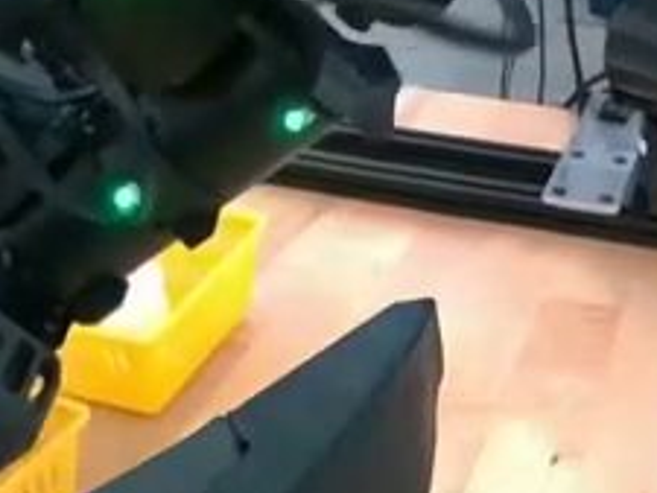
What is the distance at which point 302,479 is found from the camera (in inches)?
2.69

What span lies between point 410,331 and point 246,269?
462 mm

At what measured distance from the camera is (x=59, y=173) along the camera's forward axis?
31.3cm

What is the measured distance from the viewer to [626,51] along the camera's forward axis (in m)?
0.53

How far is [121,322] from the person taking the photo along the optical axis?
0.51 metres

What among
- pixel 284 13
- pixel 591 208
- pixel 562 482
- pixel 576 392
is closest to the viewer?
pixel 284 13

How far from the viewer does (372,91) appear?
337 mm

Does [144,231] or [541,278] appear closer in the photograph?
[144,231]

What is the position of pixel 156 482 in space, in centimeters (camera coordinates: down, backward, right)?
(1.6, -7.0, -1.1)

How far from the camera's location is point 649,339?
0.52 m

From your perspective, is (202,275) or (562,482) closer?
(562,482)

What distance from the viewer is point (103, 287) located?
1.151ft

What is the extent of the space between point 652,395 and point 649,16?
8.42 inches

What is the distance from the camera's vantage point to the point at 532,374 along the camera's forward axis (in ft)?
1.67

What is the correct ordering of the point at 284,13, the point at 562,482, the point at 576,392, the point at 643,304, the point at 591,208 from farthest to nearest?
the point at 591,208, the point at 643,304, the point at 576,392, the point at 562,482, the point at 284,13

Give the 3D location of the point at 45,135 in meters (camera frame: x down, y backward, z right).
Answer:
(-0.034, -0.307, -0.081)

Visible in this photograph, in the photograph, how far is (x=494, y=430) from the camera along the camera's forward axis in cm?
47.9

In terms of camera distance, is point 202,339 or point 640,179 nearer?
point 202,339

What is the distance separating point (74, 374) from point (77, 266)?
174 millimetres

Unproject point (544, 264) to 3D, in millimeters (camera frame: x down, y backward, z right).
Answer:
(12, -590, 136)

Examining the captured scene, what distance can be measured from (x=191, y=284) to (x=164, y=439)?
0.292 ft

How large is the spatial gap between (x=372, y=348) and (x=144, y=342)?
39.6cm
